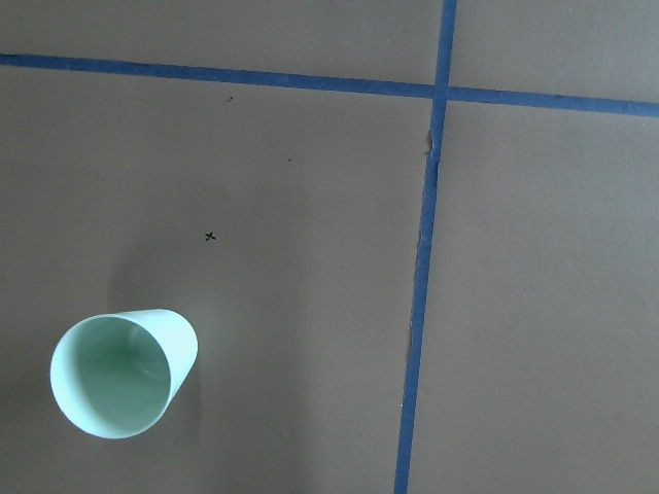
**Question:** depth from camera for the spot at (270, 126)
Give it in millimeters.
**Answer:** 361mm

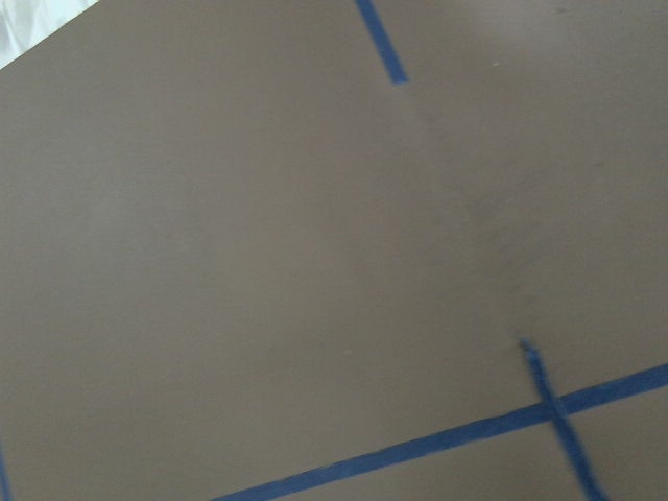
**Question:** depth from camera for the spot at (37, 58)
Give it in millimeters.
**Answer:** 409mm

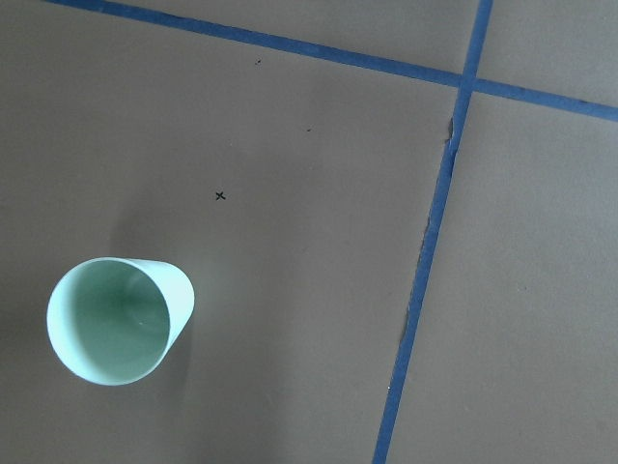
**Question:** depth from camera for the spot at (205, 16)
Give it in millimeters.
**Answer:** 339mm

